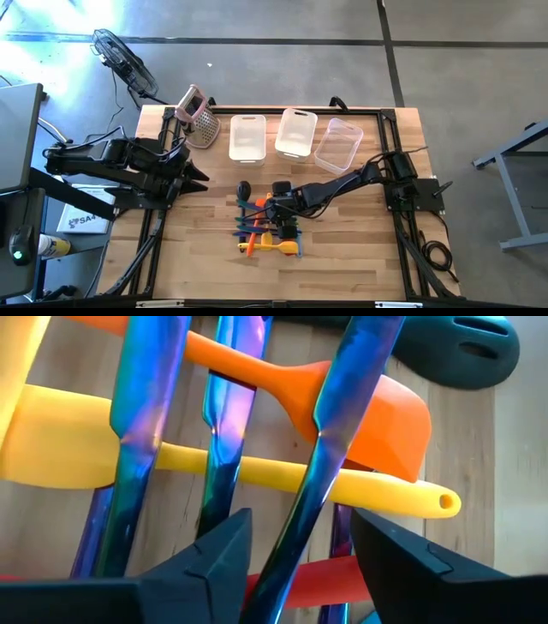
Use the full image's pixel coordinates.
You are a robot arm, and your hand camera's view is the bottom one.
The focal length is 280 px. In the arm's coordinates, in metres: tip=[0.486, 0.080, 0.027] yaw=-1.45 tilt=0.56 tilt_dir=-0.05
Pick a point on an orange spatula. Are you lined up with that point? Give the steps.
Orange spatula: at (376, 410)
Spot straight below the gripper: (305, 516)
Gap right in the image ≈ 0.028 m
Gap up in the image ≈ 0.043 m
Image right, in the arm's axes = (cos(yaw), sin(yaw)) = (cos(-1.45), sin(-1.45)) = (0.121, -0.993)
Image up, in the arm's axes = (-sin(yaw), cos(yaw)) = (0.993, 0.121)
Move = gap right * image right + gap up * image up = 0.028 * (0.121, -0.993) + 0.043 * (0.993, 0.121) = (0.046, -0.023) m
Goal = tip + move = (0.486, 0.080) + (0.046, -0.023) = (0.532, 0.057) m
Length of the move = sqrt(0.046^2 + (-0.023)^2) = 0.051 m
Lined up (within 0.02 m)? 0.051 >= 0.02, so no
